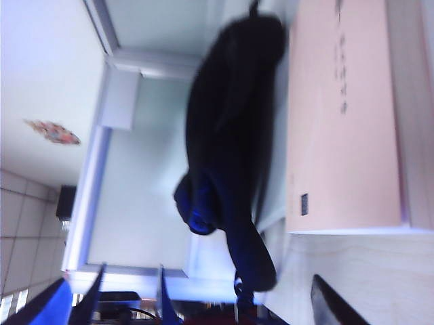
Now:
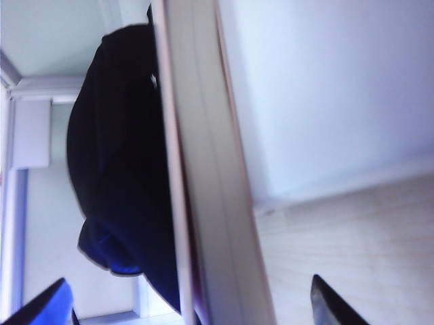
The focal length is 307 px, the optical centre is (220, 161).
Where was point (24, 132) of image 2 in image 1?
[114, 96]
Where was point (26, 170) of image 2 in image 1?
[110, 130]
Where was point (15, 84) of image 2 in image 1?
[112, 51]
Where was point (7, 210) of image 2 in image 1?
[91, 161]
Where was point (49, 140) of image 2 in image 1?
[133, 107]
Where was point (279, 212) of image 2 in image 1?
hidden
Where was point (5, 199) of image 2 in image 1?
[90, 151]
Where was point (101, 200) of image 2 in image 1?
[210, 155]
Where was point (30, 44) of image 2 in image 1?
[137, 17]
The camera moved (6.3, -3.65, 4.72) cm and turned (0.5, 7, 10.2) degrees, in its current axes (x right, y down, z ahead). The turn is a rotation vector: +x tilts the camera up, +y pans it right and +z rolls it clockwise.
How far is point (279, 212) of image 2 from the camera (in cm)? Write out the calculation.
In image 1: hidden, so can't triangulate
Estimated depth ≈ 22.0 cm
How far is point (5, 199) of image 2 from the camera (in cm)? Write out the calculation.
In image 1: (90, 151)
Lens distortion: small
Corrected for the turn = (90, 151) rotated by (-0.5, -7, -10.2) degrees = (44, 181)
Disparity in x = 44 - 5 = 39 px
Pixels from centre = 44 - 220 = -176 px
Depth = (focal length * move right - pixels from centre * move ahead) / disparity = (307 * 6.3 - (-176) * 4.72) / 39 = (1934.1 - (-830.72)) / 39 = 2764.82 / 39 = 70.9 cm
